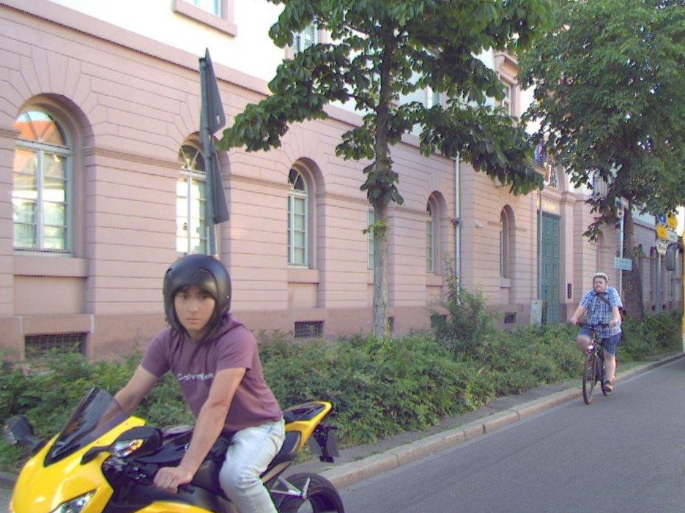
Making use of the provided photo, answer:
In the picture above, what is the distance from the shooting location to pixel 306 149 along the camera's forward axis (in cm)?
1674

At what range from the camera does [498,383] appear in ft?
33.4

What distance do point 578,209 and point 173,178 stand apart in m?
22.3

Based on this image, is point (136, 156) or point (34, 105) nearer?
point (34, 105)

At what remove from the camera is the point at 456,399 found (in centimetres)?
880

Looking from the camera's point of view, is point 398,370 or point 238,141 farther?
point 238,141

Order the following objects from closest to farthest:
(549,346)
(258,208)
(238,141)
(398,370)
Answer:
(398,370) < (238,141) < (549,346) < (258,208)

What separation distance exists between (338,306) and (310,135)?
3.91 meters

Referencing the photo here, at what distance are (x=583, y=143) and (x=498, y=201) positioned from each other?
22.8 ft

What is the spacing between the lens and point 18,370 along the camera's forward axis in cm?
770

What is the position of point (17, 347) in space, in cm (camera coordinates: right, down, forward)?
(-333, 91, 780)

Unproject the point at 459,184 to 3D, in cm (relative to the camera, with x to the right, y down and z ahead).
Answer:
(369, -214, 2254)

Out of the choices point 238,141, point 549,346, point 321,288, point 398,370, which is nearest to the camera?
point 398,370

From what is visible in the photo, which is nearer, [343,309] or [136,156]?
[136,156]

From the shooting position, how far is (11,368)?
25.4 ft

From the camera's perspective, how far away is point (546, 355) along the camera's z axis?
12.4m

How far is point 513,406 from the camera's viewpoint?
9080mm

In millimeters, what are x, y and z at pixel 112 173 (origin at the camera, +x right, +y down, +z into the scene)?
(-3799, -1317, 12576)

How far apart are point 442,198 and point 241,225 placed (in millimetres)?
8864

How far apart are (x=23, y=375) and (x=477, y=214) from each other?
16.7m

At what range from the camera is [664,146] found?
746 inches

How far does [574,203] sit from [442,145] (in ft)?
75.4

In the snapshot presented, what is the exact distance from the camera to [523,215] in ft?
83.7
